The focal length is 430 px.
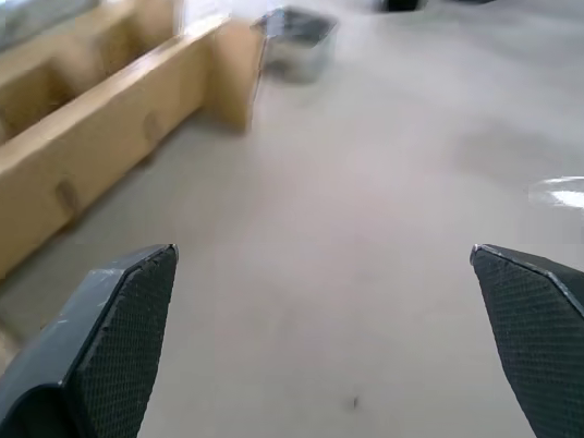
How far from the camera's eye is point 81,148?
15.0 centimetres

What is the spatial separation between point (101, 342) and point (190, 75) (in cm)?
15.7

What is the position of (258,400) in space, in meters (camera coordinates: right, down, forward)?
(-0.010, 0.054, 0.126)

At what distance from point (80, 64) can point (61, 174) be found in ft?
0.173

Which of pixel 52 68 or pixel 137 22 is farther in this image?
pixel 137 22

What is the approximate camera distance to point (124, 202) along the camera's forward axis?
177 mm

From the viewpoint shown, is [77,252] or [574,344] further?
[77,252]

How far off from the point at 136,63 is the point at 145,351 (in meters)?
0.136

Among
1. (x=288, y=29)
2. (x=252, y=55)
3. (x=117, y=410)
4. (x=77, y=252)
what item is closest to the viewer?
(x=117, y=410)

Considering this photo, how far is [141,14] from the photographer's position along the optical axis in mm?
202

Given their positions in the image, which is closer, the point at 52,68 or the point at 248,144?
the point at 52,68

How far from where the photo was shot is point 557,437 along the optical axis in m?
0.071

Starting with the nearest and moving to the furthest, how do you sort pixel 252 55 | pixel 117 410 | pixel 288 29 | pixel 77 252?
1. pixel 117 410
2. pixel 77 252
3. pixel 252 55
4. pixel 288 29

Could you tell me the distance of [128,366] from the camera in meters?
0.070

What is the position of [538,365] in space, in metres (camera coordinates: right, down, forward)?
(0.044, 0.026, 0.076)

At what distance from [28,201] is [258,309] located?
84 millimetres

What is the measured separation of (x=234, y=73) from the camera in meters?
0.196

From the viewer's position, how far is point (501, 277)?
90 mm

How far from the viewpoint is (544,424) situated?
2.94 inches

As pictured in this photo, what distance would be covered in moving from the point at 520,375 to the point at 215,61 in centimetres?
17.4

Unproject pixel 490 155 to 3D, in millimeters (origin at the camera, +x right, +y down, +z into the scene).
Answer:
(101, -32, 218)

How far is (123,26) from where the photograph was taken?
8.00 inches

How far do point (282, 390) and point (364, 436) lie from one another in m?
0.027
